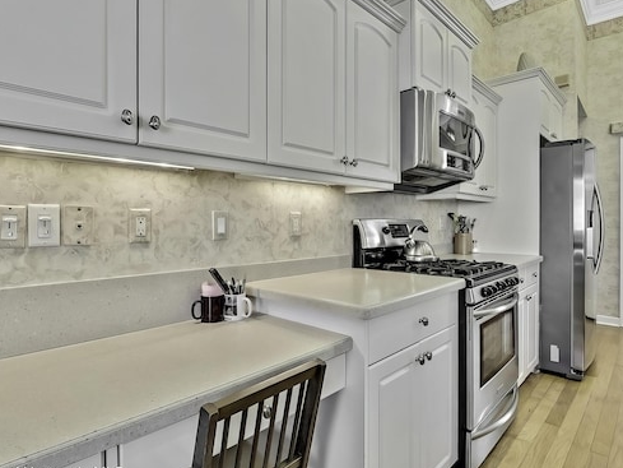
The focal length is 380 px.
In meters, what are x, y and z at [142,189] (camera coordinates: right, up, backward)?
(-0.58, 0.15, -1.30)

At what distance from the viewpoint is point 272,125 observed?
1.33 metres

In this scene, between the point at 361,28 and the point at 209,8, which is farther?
the point at 361,28

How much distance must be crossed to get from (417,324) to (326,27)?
1230 millimetres

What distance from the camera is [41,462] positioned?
0.62 metres

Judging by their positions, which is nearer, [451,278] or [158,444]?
[158,444]

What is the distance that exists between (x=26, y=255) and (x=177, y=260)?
461 mm

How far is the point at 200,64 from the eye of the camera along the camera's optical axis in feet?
3.62

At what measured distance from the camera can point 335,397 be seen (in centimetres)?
131

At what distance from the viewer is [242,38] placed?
1.22 metres

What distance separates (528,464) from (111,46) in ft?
8.09

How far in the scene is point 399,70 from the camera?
200 centimetres

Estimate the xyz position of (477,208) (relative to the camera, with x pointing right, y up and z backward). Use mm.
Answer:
(1496, 233, -3504)

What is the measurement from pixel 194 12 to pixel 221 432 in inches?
44.5

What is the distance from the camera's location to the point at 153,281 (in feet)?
4.29

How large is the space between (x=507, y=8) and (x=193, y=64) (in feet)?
14.0

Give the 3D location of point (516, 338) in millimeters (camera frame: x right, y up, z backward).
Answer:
(1238, -630, -2367)

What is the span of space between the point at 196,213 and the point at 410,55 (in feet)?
4.44

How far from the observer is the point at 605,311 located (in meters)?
4.59

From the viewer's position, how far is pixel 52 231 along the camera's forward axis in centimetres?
109

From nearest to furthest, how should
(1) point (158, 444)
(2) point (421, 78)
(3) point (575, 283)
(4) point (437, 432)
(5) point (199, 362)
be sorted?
(1) point (158, 444) < (5) point (199, 362) < (4) point (437, 432) < (2) point (421, 78) < (3) point (575, 283)

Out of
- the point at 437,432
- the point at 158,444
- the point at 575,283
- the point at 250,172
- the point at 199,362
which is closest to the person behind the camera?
the point at 158,444

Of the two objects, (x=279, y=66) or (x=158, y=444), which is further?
(x=279, y=66)
